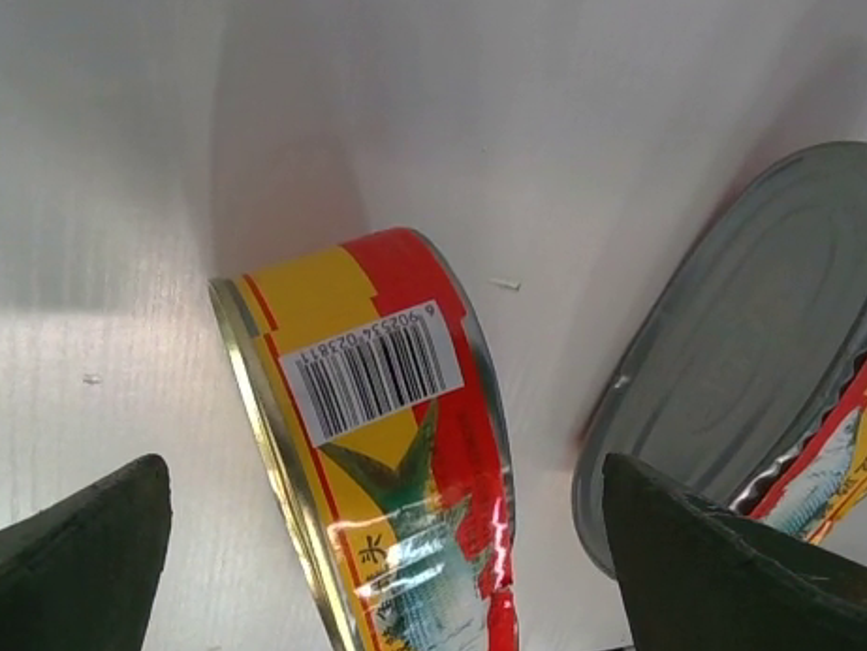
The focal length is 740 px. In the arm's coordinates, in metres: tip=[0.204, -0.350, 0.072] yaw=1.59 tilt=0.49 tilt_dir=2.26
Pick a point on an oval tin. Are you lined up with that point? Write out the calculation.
Oval tin: pixel (762, 337)
Going straight down, the gripper lands at: (383, 472)
Offset right in the image ~ 0.122 m
Offset up in the image ~ -0.005 m (measured in the arm's xy plane; from this camera angle, the point appears above the landing spot)
Image right, in the arm's axes = (cos(yaw), sin(yaw)) = (cos(1.59), sin(1.59)) = (-0.019, 1.000)
Image up, in the arm's axes = (-sin(yaw), cos(yaw)) = (-1.000, -0.019)
Move = offset right * image right + offset up * image up = 0.122 * (-0.019, 1.000) + (-0.005) * (-1.000, -0.019) = (0.003, 0.122) m
Goal = tip + move = (0.204, -0.350) + (0.003, 0.122) = (0.207, -0.228) m
Length of the move = sqrt(0.003**2 + 0.122**2) = 0.122 m
Lined up (within 0.02 m)? 0.122 >= 0.02, so no
